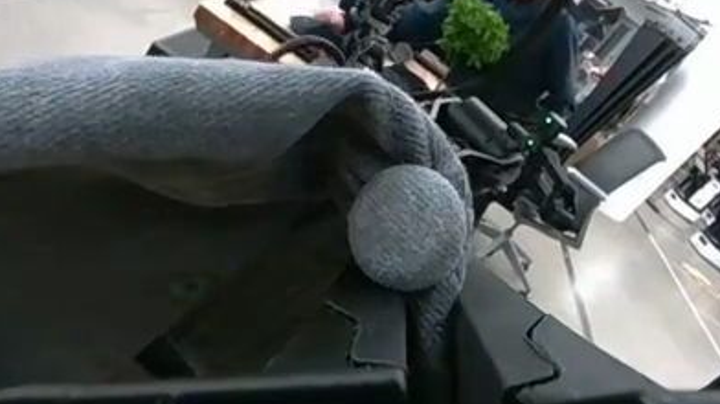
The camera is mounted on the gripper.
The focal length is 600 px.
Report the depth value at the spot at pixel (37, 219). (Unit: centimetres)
Close to 12.7 centimetres.
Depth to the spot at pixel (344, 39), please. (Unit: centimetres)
Maybe 179.6 centimetres.
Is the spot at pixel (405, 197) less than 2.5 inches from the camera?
Nope
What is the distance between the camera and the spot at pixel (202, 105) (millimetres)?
Estimated at 99 millimetres.
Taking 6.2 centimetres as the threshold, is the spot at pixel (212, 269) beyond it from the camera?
Yep
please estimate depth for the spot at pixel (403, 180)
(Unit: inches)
3.5 inches or so.
